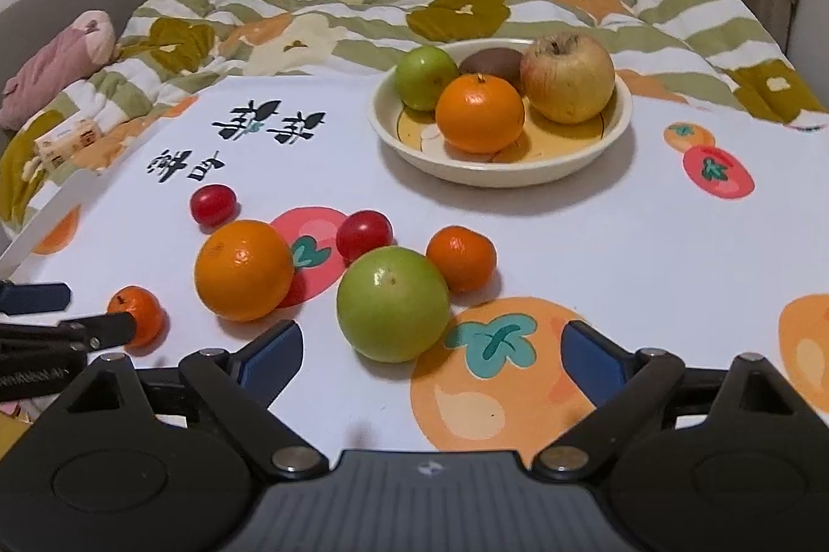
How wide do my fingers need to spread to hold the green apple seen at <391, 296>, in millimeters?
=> ~53 mm.
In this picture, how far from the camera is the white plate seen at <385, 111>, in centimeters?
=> ~34.6 cm.
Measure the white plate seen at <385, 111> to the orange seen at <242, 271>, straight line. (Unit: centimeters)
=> ~17.8 cm.
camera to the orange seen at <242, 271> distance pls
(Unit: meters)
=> ~0.221 m.
